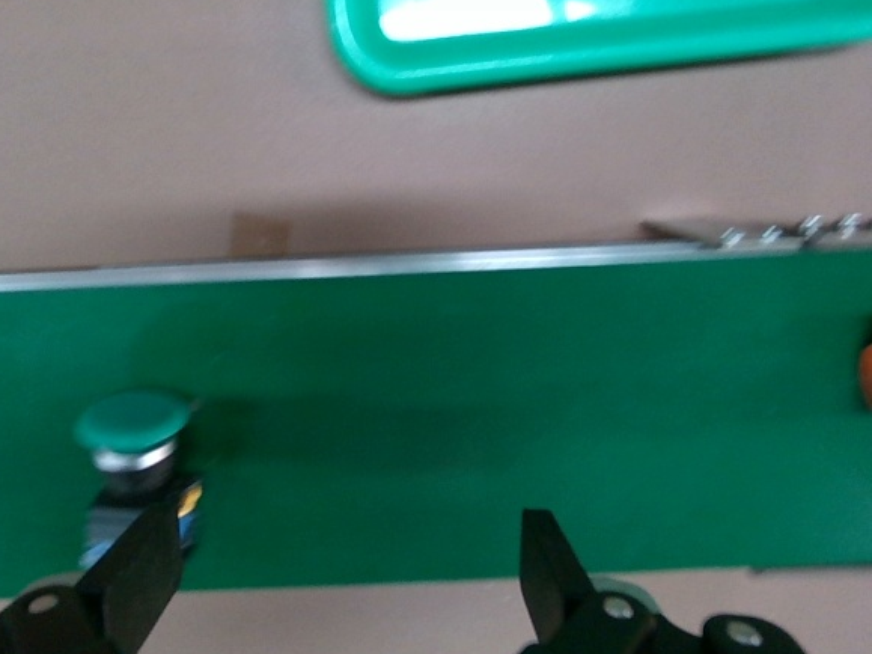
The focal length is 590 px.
> As the wrist camera sees it, which direction, left or right, brings the gripper toward contact with the green button at (137, 421)?
left
> Reading the camera's view from left to right, is the gripper reached after the green button at (137, 421)?
yes
